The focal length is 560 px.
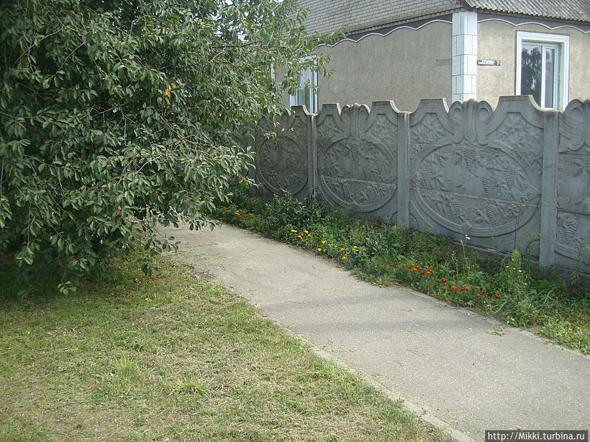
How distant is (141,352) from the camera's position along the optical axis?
4.70 metres

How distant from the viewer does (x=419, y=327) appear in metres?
5.27

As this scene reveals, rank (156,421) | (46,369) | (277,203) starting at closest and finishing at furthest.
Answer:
(156,421), (46,369), (277,203)

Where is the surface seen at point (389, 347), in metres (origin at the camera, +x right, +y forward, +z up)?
(0.81, 4.82, -1.09)

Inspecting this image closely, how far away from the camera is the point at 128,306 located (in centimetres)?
586

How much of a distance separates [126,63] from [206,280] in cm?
273

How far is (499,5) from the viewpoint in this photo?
11.4 metres

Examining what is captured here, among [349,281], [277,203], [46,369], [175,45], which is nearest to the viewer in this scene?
[46,369]

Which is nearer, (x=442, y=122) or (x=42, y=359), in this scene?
(x=42, y=359)

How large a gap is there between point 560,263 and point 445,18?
7065mm

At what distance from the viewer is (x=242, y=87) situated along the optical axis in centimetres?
637

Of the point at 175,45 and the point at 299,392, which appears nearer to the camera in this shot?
the point at 299,392

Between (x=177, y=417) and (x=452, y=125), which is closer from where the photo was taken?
(x=177, y=417)

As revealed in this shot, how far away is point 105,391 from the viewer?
4039mm

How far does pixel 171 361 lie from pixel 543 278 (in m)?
3.95

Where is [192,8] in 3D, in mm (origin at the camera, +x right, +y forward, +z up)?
(-1129, 6176, 2344)

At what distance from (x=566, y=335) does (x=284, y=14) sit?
4.94 m

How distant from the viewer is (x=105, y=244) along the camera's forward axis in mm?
6684

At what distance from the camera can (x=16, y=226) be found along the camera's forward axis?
5160 millimetres

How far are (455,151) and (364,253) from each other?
173 centimetres

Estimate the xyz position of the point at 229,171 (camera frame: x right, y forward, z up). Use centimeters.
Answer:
(-64, 550, 49)

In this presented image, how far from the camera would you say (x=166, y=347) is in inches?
189

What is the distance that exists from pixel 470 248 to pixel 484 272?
2.35 ft
